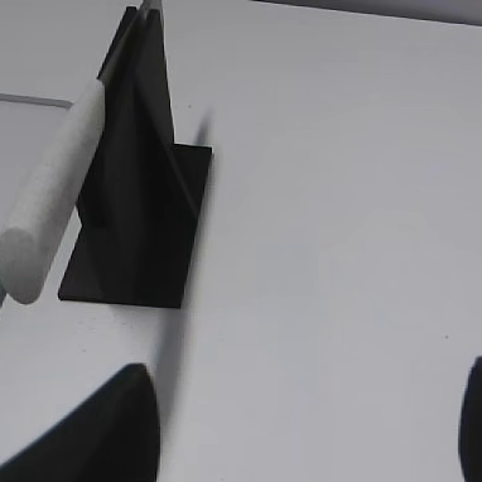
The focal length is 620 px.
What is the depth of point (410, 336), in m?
0.412
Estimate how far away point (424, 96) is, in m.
0.573
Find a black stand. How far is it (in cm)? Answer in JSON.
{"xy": [139, 202], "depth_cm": 39.0}
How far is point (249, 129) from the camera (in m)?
0.522
